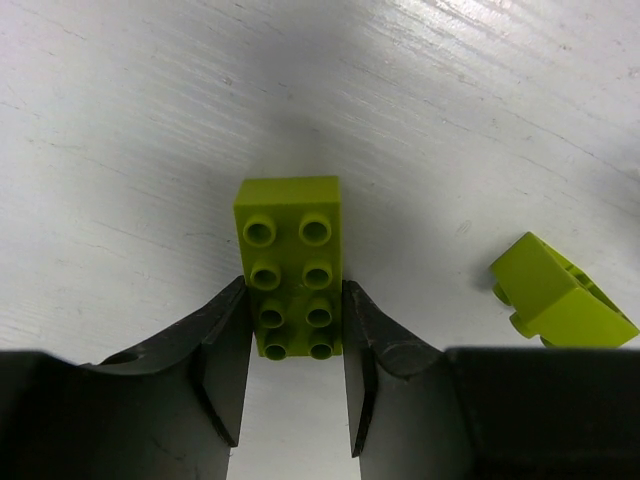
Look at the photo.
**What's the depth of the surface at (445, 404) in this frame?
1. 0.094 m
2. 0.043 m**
2.

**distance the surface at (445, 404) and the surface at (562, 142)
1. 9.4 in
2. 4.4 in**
2.

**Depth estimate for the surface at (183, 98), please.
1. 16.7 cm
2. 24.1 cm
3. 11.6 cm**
3.

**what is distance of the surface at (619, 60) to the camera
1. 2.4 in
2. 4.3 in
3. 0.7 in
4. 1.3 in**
2.

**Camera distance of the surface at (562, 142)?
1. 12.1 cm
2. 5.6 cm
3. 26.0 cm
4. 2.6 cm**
1.

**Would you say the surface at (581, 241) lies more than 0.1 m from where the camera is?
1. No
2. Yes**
2.

